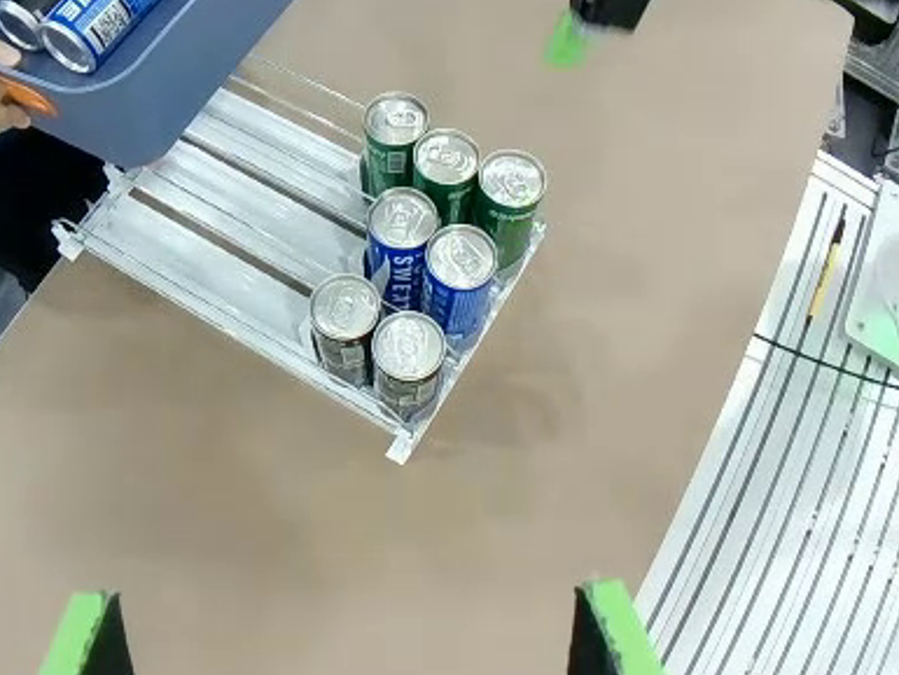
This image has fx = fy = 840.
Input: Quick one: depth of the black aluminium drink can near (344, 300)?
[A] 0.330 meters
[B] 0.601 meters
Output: B
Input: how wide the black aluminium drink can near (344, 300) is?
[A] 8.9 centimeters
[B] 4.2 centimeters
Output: B
